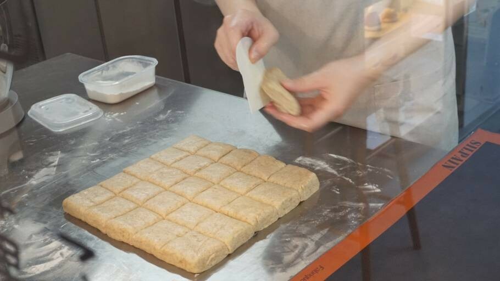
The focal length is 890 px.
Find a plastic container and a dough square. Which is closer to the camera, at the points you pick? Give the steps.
Plastic container: at (119, 78), depth ≈ 173.3 cm
Dough square: at (194, 252), depth ≈ 118.4 cm
Comparison: 118.4 < 173.3
Closer: dough square
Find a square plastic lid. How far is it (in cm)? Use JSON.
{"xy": [64, 112], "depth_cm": 164.9}
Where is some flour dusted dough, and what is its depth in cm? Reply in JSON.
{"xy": [192, 201], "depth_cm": 130.6}
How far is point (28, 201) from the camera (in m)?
1.367
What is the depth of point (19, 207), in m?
1.354
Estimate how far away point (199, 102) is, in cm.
165.4
